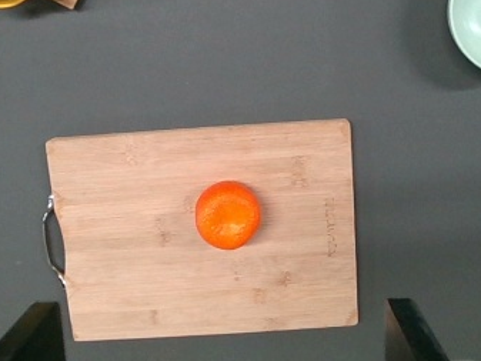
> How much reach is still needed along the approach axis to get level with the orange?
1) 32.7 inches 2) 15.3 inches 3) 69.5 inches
2)
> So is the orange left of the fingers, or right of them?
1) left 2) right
1)
